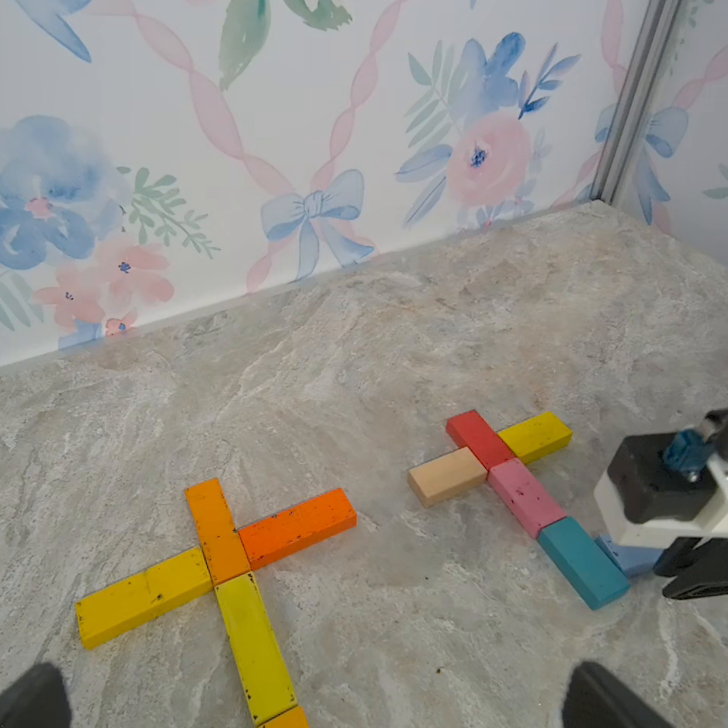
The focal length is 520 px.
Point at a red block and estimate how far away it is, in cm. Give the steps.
Pixel: (472, 435)
Endpoints: (455, 416), (499, 464)
Apparent size = sqrt((499 - 455)^2 + (464 - 416)^2) = 65 px
Real size ≈ 5.5 cm
Depth = focal length * real size / apparent size = 520 * 5.5 / 65 = 44.0 cm
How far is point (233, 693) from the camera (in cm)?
33.2
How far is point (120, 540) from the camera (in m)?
0.41
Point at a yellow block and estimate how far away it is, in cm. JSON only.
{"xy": [151, 594], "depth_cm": 36.4}
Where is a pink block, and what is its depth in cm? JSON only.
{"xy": [513, 480], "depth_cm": 42.7}
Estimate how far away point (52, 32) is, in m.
0.45
